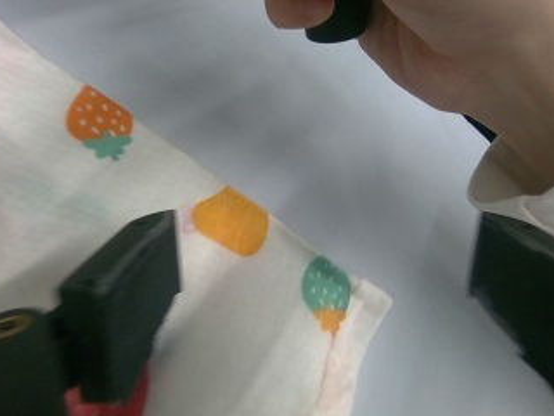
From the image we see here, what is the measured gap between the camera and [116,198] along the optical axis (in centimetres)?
13.3

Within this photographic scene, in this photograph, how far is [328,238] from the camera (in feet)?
0.568

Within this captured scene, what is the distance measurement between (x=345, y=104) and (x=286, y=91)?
0.142ft

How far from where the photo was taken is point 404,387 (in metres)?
0.154

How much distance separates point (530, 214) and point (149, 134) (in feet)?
0.490

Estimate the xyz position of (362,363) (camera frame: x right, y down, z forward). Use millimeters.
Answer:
(35, 63, 150)

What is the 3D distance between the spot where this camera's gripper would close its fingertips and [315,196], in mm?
71

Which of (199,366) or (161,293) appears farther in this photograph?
(199,366)

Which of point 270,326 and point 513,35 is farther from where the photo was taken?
point 270,326

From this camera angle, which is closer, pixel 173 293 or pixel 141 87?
pixel 173 293

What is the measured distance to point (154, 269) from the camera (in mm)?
83

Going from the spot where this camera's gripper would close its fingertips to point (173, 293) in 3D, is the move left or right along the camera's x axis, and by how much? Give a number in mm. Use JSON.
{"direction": "left", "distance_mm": 41}

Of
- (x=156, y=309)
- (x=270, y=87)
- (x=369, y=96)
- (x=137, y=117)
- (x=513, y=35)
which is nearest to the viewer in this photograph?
(x=156, y=309)

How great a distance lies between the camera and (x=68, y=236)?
0.120 meters

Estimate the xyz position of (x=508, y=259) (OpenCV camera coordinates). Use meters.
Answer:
(0.053, 0.012, 0.084)

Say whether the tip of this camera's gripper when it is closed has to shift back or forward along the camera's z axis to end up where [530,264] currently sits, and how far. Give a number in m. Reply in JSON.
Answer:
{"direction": "back", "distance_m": 0.035}

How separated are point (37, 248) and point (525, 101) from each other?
0.547 ft

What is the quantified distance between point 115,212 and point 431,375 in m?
0.148

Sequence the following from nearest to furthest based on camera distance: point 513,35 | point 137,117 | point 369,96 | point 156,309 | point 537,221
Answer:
point 156,309 → point 513,35 → point 537,221 → point 137,117 → point 369,96

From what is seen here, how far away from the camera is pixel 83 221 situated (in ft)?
0.408

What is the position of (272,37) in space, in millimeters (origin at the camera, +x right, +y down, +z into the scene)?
(-3, -105, 229)

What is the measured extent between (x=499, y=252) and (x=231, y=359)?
3.47 inches

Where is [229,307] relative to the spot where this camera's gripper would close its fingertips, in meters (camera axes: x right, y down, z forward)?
(-0.032, 0.029, 0.022)

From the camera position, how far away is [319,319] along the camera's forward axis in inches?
5.81

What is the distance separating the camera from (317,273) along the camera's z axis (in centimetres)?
15.9

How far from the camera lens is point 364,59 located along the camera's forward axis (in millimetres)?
272

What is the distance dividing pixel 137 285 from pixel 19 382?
26 mm
